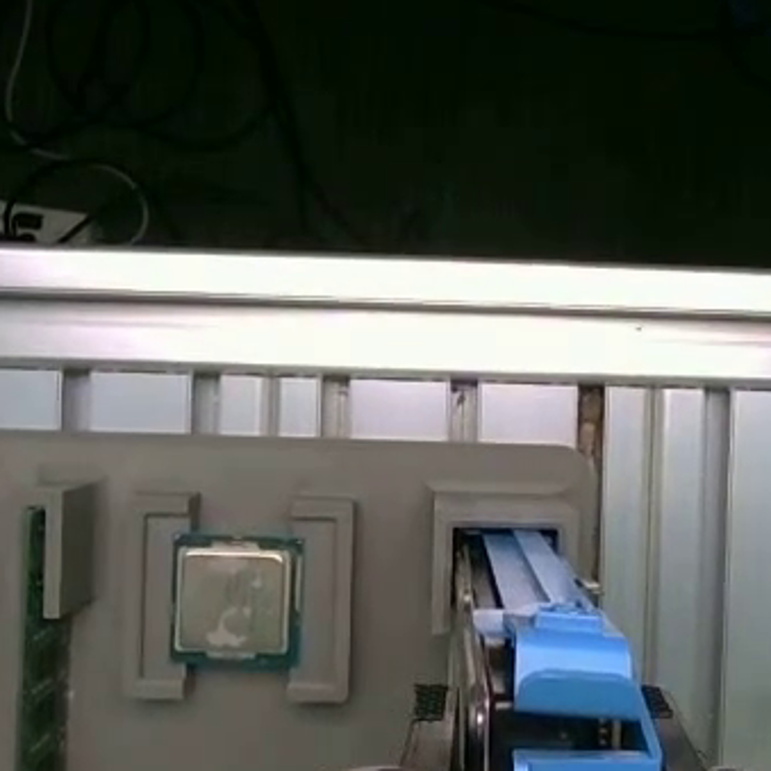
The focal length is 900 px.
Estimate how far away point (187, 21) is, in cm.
108.9
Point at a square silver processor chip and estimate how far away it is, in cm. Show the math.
Location: (235, 585)
Edges: (175, 598), (291, 603)
Size in pixels = √((291 − 175)² + (603 − 598)²) = 116 px
Real size ≈ 3.3 cm
Depth = focal length × real size ÷ size in pixels = 900 × 3.3 ÷ 116 = 25.6 cm
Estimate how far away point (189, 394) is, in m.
0.276
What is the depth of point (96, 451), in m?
0.266
